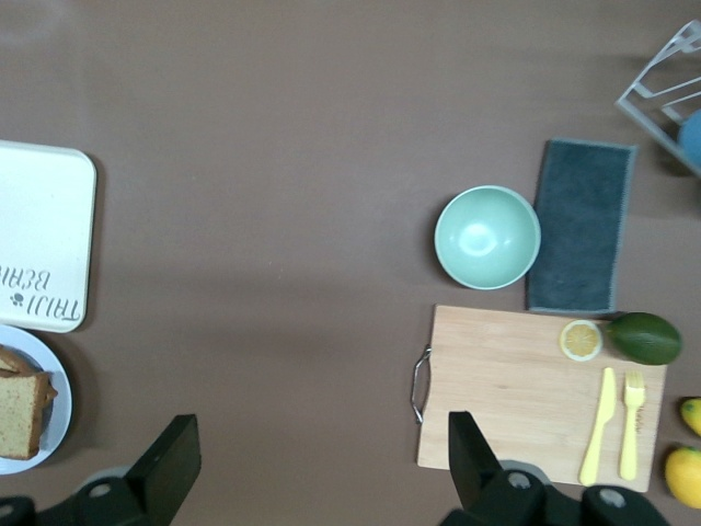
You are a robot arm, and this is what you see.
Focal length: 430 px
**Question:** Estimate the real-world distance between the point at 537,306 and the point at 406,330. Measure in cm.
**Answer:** I get 18.5 cm.

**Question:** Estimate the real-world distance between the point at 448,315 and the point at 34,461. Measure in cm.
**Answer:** I get 63.1 cm.

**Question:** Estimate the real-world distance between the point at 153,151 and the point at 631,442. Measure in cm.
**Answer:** I get 79.4 cm.

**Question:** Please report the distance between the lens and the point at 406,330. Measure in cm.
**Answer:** Around 60.7 cm.

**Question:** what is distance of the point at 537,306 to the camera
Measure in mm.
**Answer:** Looks like 592 mm.

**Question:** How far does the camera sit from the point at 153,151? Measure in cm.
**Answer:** Depth: 60.5 cm.

